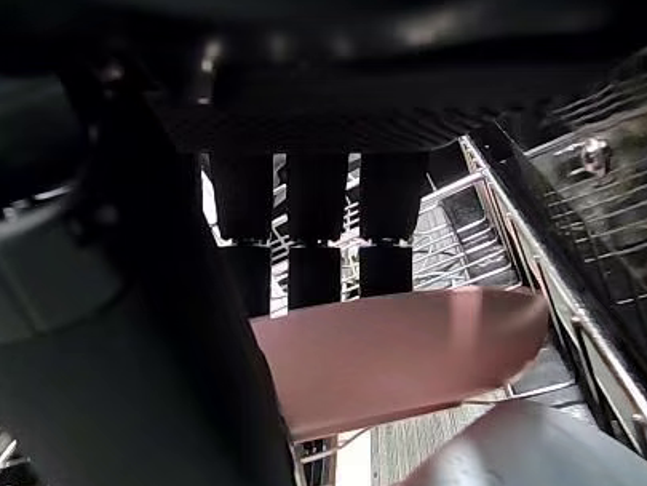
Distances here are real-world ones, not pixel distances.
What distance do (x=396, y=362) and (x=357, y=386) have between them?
0.011 meters

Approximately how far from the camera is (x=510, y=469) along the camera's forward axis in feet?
0.396

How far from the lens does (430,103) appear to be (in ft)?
0.214

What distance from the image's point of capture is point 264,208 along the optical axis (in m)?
0.127

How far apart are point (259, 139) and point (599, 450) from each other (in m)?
0.113

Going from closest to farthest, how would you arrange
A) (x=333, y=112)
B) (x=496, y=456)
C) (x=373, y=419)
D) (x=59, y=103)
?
(x=59, y=103)
(x=333, y=112)
(x=373, y=419)
(x=496, y=456)

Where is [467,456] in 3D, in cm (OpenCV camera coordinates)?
(3.8, 5.7, 12.5)

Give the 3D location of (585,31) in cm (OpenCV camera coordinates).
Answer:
(2.6, -2.1, 5.2)

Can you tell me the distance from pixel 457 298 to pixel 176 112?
0.078m

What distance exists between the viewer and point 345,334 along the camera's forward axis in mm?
106

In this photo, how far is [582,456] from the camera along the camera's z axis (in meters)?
0.120

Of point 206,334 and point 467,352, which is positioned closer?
point 206,334

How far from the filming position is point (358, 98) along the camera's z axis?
0.063 metres

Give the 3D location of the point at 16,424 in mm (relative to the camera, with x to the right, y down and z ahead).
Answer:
(-35, 20, 51)

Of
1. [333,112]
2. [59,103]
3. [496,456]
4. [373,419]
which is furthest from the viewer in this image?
[496,456]

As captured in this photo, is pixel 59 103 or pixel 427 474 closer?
pixel 59 103

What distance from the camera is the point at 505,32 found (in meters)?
0.051

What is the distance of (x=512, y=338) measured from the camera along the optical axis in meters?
0.116

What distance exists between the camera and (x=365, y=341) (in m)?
0.107

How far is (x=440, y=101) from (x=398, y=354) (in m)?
0.061

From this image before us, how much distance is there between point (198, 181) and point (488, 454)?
0.345 ft

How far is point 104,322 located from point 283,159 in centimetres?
9.0

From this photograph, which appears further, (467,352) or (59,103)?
(467,352)
